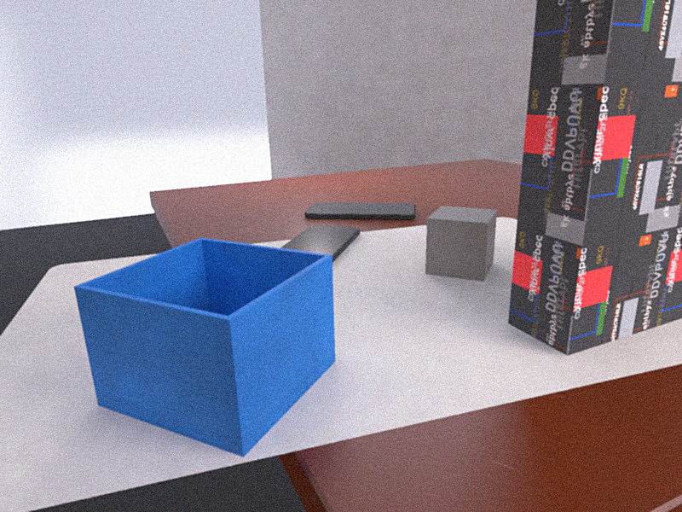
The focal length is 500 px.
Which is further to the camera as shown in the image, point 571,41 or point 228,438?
point 571,41

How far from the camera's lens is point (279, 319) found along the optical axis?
0.268 m

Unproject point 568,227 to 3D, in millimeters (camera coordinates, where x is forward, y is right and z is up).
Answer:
(322, 146, 18)

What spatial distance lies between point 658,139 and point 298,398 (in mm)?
278

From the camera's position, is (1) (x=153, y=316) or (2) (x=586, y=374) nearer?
(1) (x=153, y=316)

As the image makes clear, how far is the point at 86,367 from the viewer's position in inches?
13.39

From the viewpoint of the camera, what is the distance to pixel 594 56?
28.7 centimetres

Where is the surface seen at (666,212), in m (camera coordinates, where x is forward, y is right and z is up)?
(0.342, 0.222, 0.029)

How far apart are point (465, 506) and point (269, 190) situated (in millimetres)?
777

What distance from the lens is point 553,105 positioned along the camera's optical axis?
0.317 m

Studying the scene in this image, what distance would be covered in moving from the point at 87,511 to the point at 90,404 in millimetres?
1292

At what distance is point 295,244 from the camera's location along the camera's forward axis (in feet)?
1.884

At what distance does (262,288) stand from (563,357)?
209 mm

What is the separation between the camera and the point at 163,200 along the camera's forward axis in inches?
34.54

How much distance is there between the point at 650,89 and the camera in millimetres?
302

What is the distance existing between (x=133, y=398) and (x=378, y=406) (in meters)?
0.138

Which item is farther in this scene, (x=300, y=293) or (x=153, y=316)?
(x=300, y=293)

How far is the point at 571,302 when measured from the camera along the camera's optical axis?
32.8cm

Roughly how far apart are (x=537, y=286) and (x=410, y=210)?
38.2 cm

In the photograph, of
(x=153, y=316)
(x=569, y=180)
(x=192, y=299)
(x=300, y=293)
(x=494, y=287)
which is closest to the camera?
(x=153, y=316)

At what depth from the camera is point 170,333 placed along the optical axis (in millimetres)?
249

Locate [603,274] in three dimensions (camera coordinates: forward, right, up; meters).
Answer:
(0.331, 0.173, -0.012)

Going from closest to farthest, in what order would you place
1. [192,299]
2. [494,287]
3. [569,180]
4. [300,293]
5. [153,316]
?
1. [153,316]
2. [300,293]
3. [569,180]
4. [192,299]
5. [494,287]
